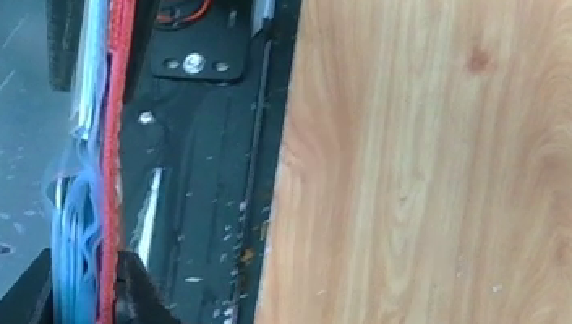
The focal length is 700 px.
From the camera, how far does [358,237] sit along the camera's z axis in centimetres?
46.7

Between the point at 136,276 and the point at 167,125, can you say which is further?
the point at 167,125

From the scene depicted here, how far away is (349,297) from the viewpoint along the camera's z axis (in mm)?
460

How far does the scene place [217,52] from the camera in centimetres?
49.1

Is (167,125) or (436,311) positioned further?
(167,125)

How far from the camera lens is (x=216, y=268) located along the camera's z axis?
18.46 inches

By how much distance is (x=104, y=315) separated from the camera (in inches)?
4.17

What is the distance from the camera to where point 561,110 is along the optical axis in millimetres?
474

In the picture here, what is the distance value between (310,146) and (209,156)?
0.07m

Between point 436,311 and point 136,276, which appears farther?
point 436,311

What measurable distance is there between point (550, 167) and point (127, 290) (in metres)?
0.40

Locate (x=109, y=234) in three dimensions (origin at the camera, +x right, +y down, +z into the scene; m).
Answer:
(-0.028, 0.011, 0.107)

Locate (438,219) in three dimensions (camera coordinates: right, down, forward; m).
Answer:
(0.090, 0.036, 0.466)

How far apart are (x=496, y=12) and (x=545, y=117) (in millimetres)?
74

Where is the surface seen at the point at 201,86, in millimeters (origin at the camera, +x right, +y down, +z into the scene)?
(-61, -53, 491)

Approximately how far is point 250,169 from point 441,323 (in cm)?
15.2

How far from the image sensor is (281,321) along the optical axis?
18.08 inches

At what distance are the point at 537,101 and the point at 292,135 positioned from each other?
14.9cm

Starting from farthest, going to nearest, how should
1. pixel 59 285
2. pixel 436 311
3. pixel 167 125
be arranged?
pixel 167 125
pixel 436 311
pixel 59 285

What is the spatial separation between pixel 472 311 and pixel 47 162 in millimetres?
297

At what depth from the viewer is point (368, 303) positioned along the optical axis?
1.504 feet

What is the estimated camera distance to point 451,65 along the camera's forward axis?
1.589 ft

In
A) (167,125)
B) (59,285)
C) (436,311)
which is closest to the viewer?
(59,285)
